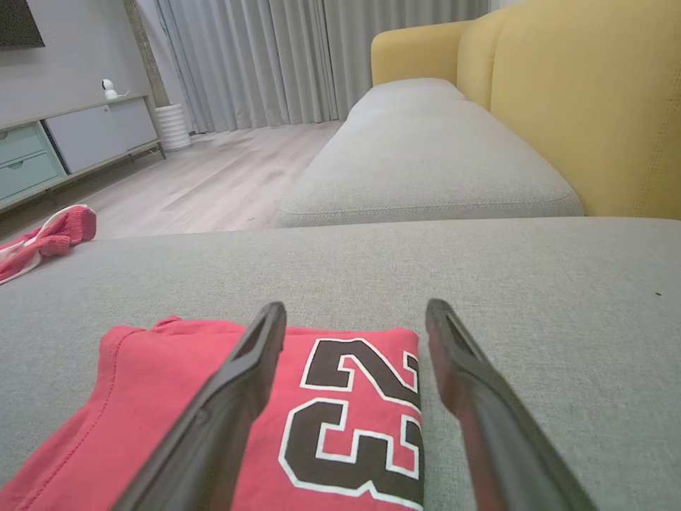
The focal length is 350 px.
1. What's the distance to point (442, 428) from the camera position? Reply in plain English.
The range from the camera to point (442, 428) is 19.1 centimetres.
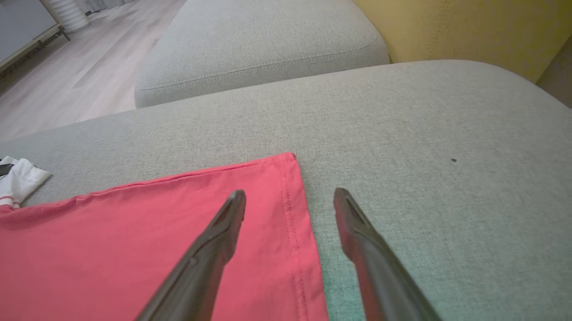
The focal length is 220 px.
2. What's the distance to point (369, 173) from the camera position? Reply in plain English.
The range from the camera to point (369, 173) is 17.9 centimetres.
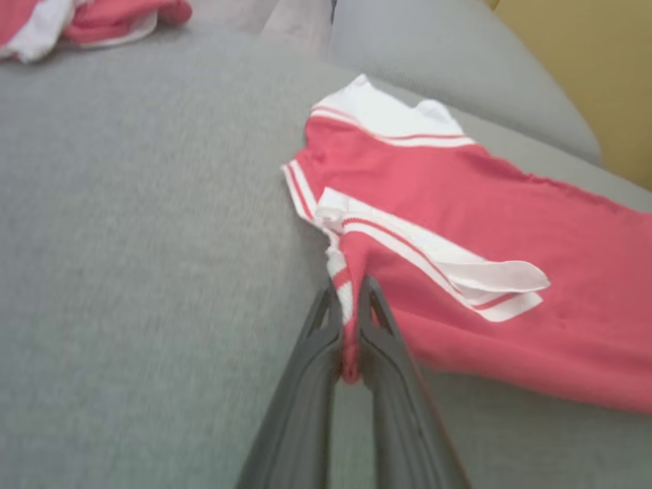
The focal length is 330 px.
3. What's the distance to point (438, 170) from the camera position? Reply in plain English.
The range from the camera to point (438, 170) is 27.5 centimetres.
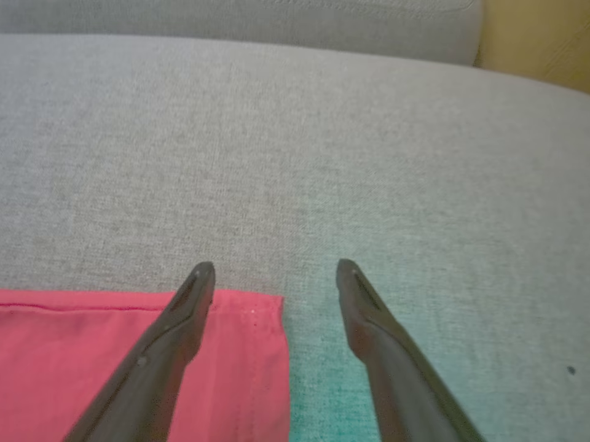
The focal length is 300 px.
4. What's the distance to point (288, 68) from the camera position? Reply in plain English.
The range from the camera to point (288, 68) is 19.8 centimetres.
